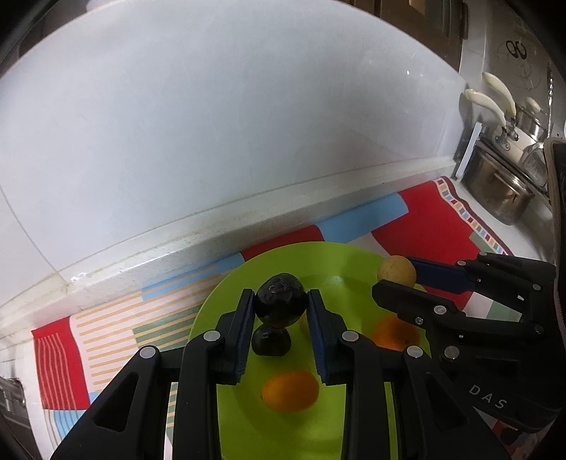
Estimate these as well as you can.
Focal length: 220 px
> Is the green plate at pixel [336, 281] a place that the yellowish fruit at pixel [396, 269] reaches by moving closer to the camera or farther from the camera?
Farther.
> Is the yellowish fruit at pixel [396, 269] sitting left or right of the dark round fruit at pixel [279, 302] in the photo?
Right.
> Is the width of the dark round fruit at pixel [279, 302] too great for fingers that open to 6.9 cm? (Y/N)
N.
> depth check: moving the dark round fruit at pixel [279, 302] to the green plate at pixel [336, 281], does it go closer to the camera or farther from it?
Farther.
